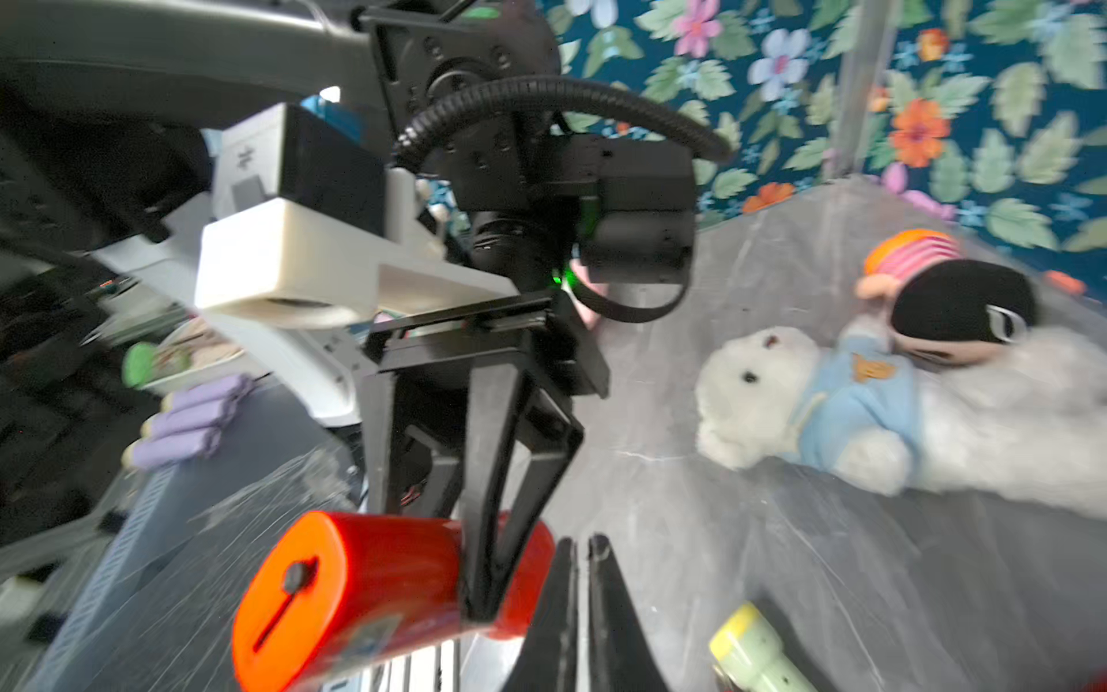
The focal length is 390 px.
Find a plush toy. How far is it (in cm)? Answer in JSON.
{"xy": [963, 306], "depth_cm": 34.7}
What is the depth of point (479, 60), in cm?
14.4
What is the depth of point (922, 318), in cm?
36.6
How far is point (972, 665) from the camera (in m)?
0.267
